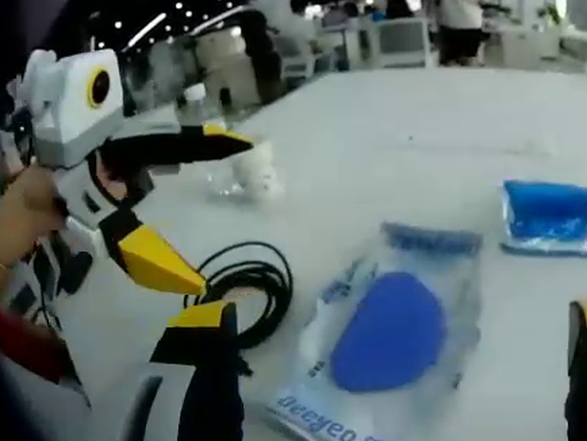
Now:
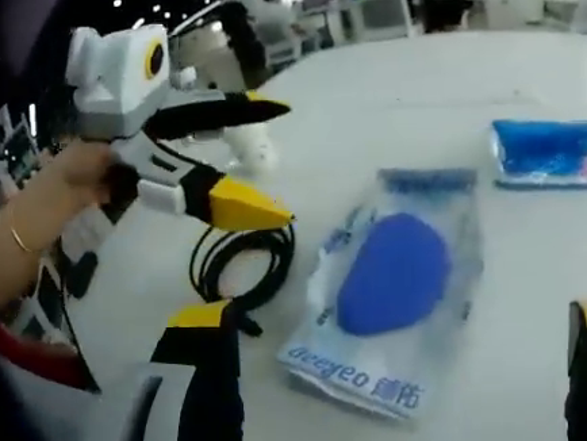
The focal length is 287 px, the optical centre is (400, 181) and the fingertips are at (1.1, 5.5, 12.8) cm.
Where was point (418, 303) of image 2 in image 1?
[410, 366]
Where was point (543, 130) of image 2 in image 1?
[553, 194]
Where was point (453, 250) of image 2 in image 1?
[451, 316]
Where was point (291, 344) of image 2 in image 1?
[281, 393]
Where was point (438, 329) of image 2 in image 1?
[428, 394]
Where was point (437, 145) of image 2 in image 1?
[447, 195]
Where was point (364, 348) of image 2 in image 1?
[353, 405]
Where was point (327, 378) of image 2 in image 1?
[315, 432]
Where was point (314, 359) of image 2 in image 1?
[303, 410]
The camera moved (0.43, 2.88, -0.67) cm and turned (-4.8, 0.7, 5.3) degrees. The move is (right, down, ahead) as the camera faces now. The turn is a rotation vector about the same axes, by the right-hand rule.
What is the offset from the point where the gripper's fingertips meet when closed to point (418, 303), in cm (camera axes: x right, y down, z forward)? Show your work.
Same point in image 1: (410, 366)
Lens distortion: too large to triangulate
Depth by eye ≈ 18.1 cm
Right of the camera ≈ 1.2 cm
Down from the camera ≈ 8.3 cm
Offset = (right, down, depth) − fingertips = (1.2, 8.3, 18.1) − (1.1, 5.5, 12.8) = (0.1, 2.8, 5.3) cm
Between the fingers? no
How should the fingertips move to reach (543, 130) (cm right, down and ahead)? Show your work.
Same point in image 1: (553, 194)
Lens distortion: too large to triangulate
Depth by eye ≈ 26.7 cm
Right of the camera ≈ 14.6 cm
Down from the camera ≈ -5.2 cm
Offset = (right, down, depth) − fingertips = (14.6, -5.2, 26.7) − (1.1, 5.5, 12.8) = (13.5, -10.7, 13.9) cm
Between the fingers? no
